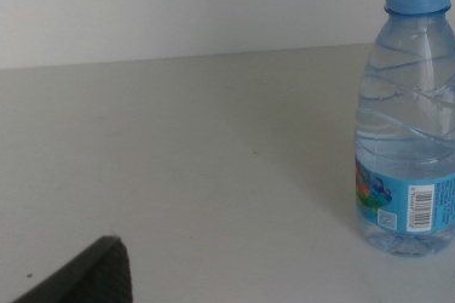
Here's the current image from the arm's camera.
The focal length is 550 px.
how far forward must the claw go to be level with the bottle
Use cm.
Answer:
18.1cm.
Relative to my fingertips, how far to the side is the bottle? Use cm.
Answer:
Right 7.3cm.
